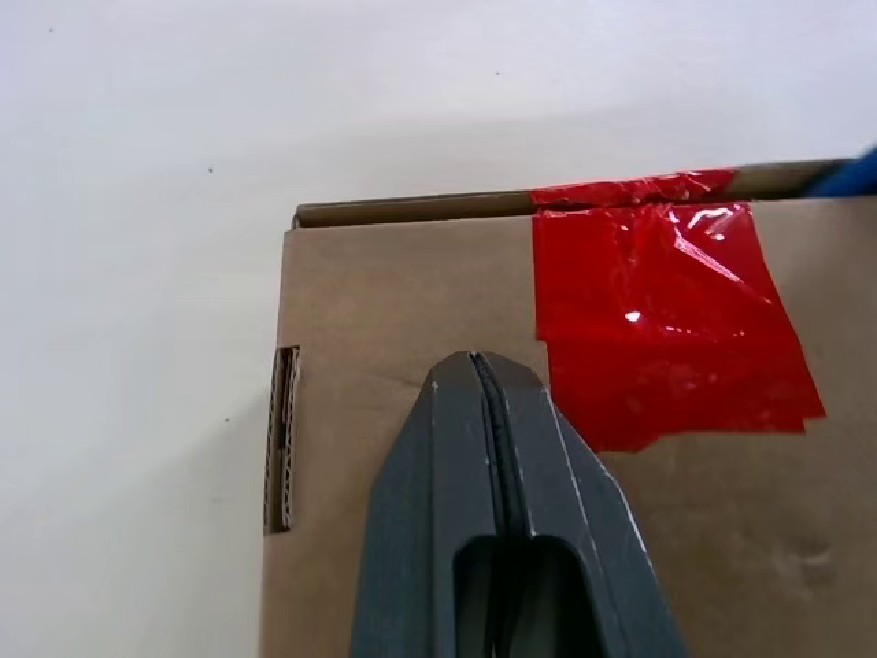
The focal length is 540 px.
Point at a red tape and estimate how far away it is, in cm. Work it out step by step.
Position in the image: (657, 322)
Edges: (537, 337), (782, 307)
Size in the image = √((782 - 537)² + (337 - 307)²) = 247 px
True size ≈ 4.7 cm
Distance = focal length · true size / size in the image = 540 · 4.7 / 247 = 10.3 cm
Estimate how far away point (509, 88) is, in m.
0.214
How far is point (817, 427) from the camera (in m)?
0.092
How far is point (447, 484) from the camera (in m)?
0.060
